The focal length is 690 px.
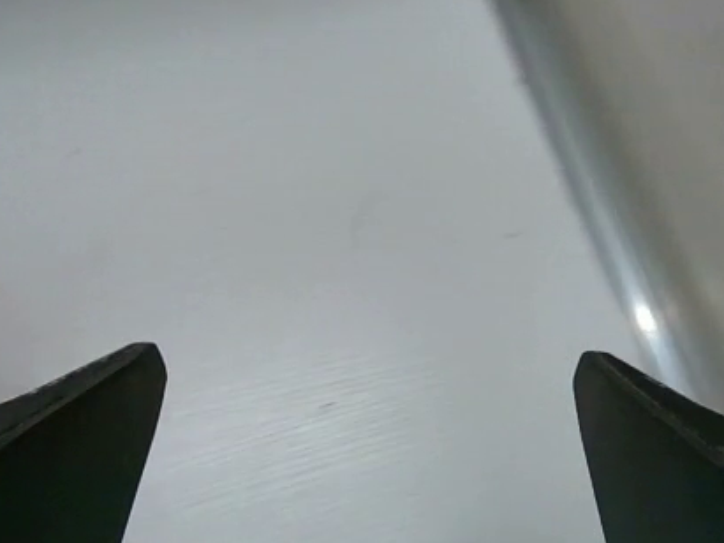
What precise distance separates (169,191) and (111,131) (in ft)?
0.23

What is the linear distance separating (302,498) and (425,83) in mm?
307

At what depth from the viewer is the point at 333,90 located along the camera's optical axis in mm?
516

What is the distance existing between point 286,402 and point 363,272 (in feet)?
0.32

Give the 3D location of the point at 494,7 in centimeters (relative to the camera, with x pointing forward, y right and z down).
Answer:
(55.2, 10.6, -21.0)

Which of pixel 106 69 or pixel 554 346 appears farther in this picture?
pixel 106 69

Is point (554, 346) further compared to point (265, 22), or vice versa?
point (265, 22)

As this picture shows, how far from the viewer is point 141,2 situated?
1.847 feet

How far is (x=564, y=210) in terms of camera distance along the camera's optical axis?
464 millimetres

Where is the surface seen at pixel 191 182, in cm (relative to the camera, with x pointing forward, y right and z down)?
(48.7, -11.8, -6.1)

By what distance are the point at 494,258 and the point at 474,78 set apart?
0.494 ft

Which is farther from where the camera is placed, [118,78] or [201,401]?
[118,78]

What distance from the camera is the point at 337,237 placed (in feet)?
1.52

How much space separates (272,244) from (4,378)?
184 millimetres

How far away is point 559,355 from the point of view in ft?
1.38

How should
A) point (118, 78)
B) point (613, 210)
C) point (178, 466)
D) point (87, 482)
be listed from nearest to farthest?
point (87, 482), point (178, 466), point (613, 210), point (118, 78)

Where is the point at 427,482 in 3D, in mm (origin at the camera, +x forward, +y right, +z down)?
(390, 38, 121)

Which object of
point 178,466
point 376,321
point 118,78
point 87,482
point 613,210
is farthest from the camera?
point 118,78

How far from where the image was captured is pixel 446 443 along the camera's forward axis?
400 mm

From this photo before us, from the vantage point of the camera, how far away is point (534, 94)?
1.705ft

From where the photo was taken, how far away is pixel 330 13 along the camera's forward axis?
0.55 m

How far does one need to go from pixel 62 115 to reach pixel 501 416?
379 mm

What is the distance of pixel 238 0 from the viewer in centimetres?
55.9
